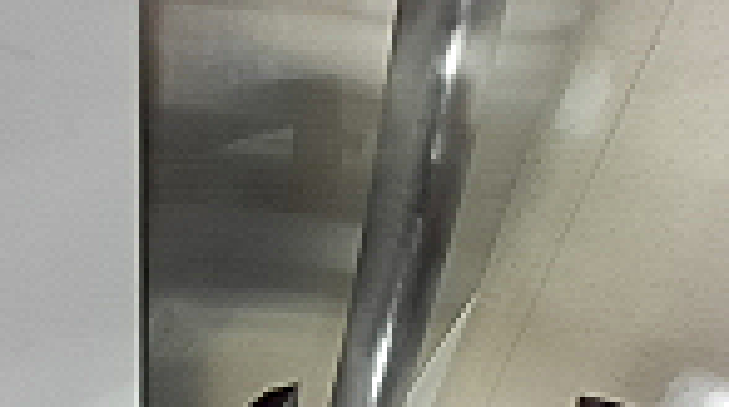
[request] Is it the point at (448, 225) or the point at (324, 225) that's farther from the camera? Return JSON.
[reply] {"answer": "point at (324, 225)"}
[request] how about the shiny handle at (409, 205), is it farther than 30cm from the camera
Return JSON.
[reply] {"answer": false}
[request] Is the separation between the point at (696, 106) and the camera under 40cm? Return JSON.
[reply] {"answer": false}
[request] What's the distance between the shiny handle at (409, 205) and the point at (66, 349), in cm? Return JSON.
[reply] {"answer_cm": 10.1}
[request] depth check: the point at (66, 305) beyond the point at (419, 17)? Return JSON.
[reply] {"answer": false}
[request] What distance is the point at (205, 47) from the camera at, in cm? Return JSON.
[reply] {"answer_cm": 11.8}
[request] What is the direct line distance between the point at (419, 17) and the point at (66, 305), in cm? Return JSON.
[reply] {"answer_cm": 12.1}
